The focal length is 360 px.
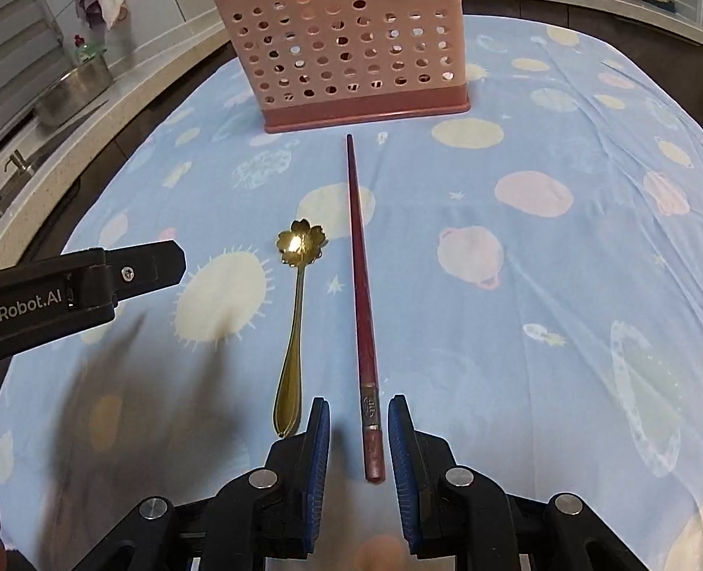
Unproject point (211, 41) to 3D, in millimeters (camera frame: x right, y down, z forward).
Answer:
(-308, -552, 626)

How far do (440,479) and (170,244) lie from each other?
0.130 metres

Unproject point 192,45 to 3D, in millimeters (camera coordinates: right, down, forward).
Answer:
(-338, -524, 596)

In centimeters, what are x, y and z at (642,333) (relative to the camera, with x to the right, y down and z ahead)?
(13.7, 1.9, 12.9)

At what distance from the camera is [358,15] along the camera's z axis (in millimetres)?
209

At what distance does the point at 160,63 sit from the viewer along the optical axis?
0.575 m

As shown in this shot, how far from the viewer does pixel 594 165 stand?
200 millimetres

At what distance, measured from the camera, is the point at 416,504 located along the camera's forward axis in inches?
2.70

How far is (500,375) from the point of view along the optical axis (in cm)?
13.7

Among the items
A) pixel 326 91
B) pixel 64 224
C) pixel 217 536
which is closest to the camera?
pixel 217 536

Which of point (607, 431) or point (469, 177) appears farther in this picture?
point (469, 177)

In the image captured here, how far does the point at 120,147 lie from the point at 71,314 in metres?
0.553

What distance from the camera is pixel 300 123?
11.67 inches

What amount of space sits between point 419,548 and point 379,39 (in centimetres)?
29.2

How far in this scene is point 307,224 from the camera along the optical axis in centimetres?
20.3

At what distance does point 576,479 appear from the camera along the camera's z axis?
4.05 inches

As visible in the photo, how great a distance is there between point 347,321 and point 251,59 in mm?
238

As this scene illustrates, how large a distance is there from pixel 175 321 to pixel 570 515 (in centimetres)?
20.7

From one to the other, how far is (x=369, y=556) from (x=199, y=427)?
0.097 meters

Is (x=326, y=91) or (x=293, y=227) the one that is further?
(x=326, y=91)

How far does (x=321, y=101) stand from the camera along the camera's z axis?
27.6 centimetres

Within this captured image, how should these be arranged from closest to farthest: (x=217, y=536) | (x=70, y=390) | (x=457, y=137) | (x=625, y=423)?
(x=217, y=536), (x=625, y=423), (x=70, y=390), (x=457, y=137)

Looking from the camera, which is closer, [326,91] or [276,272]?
[276,272]
